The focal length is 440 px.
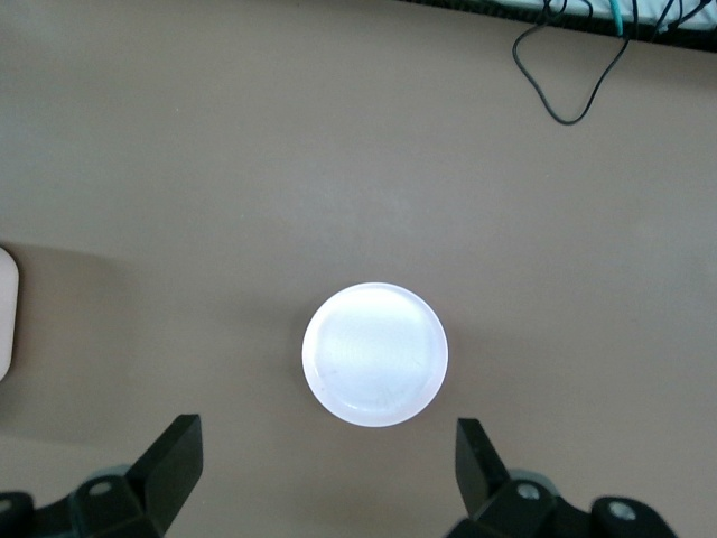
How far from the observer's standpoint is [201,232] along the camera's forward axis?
56.6cm

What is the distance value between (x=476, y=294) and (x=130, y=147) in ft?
1.610

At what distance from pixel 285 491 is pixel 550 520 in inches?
21.91

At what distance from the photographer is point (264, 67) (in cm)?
55.6

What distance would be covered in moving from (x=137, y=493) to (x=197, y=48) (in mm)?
583

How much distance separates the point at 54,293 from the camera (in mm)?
573

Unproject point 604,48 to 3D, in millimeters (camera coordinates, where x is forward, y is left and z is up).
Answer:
(547, -309, 283)

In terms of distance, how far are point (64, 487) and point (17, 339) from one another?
0.210 m

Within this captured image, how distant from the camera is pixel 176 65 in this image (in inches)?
21.96

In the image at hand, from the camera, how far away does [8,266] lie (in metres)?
0.550

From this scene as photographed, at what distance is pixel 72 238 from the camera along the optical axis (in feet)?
1.869

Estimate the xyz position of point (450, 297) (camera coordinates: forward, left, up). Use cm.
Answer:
(56.3, -11.6, -3.5)

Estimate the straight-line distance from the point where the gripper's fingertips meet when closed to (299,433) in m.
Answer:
0.445

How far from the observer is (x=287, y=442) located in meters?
0.575

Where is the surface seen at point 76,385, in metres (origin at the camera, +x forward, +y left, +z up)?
(0.578, 0.383, -0.154)

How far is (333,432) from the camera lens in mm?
573

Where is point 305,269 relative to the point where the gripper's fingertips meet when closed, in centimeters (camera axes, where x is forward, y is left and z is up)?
(40.2, 6.2, 6.1)

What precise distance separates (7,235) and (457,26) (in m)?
0.651

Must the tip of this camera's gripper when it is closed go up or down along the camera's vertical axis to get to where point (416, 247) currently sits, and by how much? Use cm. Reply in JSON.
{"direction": "up", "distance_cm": 9.0}

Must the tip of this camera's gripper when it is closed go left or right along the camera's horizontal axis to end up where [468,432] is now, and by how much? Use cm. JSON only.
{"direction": "right", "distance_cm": 4.4}

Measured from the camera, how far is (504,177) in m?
0.556

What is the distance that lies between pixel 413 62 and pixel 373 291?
298mm
